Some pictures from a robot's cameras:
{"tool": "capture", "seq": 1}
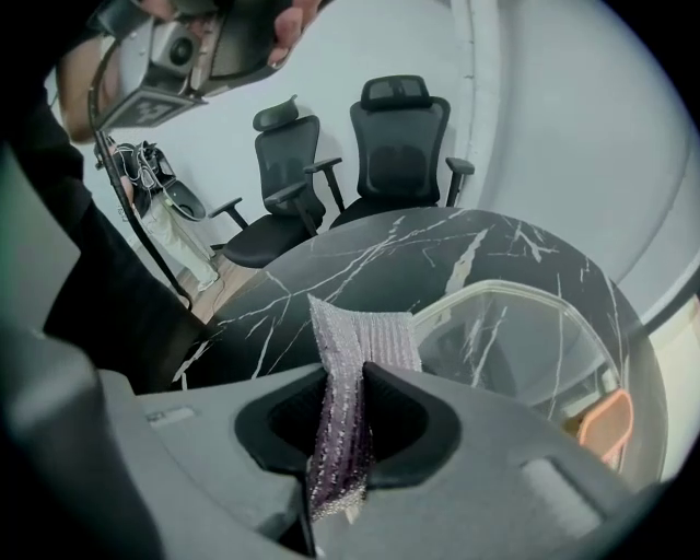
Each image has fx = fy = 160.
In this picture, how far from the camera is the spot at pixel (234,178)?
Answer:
Around 1.112 m.
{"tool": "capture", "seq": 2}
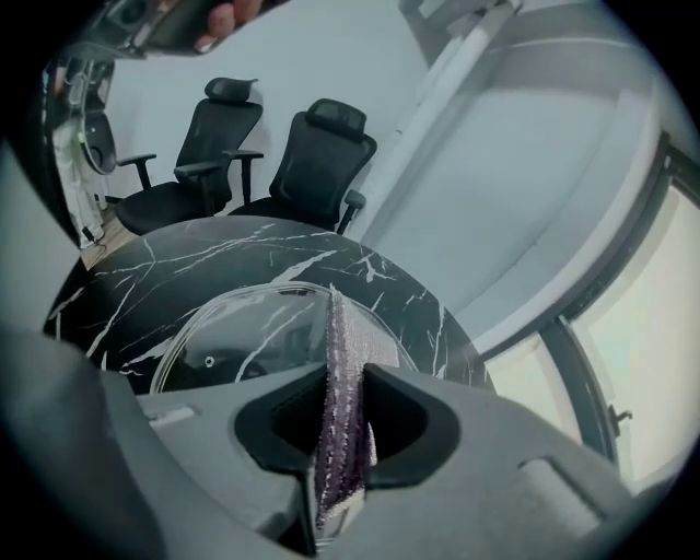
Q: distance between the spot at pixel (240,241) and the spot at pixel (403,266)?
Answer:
Around 0.644 m.
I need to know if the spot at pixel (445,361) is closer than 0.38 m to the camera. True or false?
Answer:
True.
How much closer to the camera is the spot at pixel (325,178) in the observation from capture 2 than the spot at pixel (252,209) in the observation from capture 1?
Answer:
0.426 m.
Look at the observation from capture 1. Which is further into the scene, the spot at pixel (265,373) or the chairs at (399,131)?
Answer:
The chairs at (399,131).
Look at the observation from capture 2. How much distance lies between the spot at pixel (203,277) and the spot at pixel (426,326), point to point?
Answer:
Around 0.397 m.
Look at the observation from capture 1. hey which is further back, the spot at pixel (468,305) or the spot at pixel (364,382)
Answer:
The spot at pixel (468,305).
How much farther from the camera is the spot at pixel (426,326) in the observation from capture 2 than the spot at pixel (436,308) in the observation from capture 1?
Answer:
0.167 m.
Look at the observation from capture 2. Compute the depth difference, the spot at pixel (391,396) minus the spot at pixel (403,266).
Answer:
Around -0.661 m.
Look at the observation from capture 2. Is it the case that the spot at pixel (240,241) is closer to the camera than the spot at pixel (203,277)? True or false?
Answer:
False.
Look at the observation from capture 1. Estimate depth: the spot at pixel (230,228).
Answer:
Around 1.545 m.
